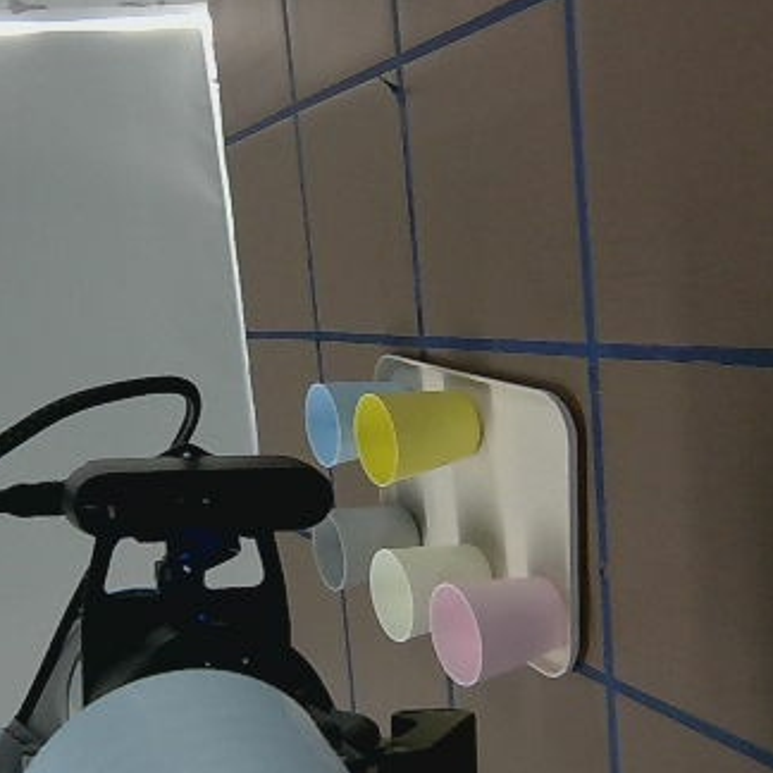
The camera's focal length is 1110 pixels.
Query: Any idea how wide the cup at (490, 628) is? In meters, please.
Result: Somewhere near 0.065 m.
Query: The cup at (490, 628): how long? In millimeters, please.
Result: 106 mm or so.
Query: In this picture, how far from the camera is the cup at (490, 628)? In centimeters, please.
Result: I'd say 79.5 cm.
